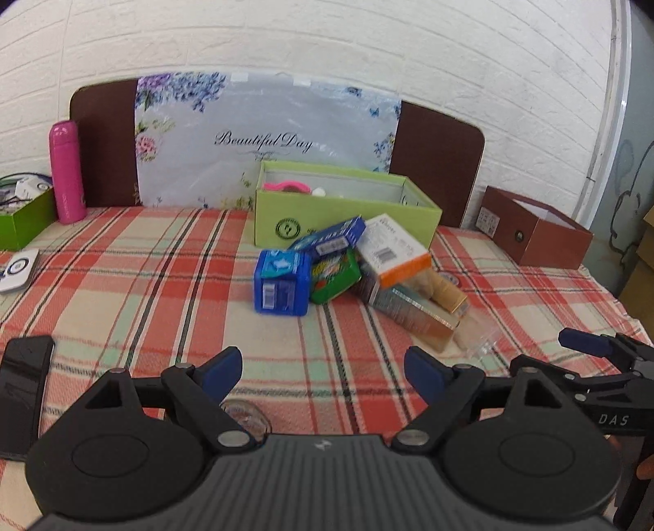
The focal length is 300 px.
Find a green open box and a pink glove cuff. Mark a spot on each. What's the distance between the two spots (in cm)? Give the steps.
Green open box: at (327, 208), depth ≈ 40.4 cm
Pink glove cuff: at (286, 187), depth ≈ 38.2 cm
Offset in the image plane ≈ 5.8 cm
Depth offset = 40.4 − 38.2 = 2.2 cm
Total distance = √(offset in the image plane² + depth offset²) = √(5.8² + 2.2²) = 6.2 cm
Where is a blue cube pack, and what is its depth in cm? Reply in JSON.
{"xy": [282, 283], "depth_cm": 29.8}
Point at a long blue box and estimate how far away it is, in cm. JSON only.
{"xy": [331, 240], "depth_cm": 34.2}
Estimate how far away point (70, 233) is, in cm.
38.0
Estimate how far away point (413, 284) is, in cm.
35.4
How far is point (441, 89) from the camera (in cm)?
48.6
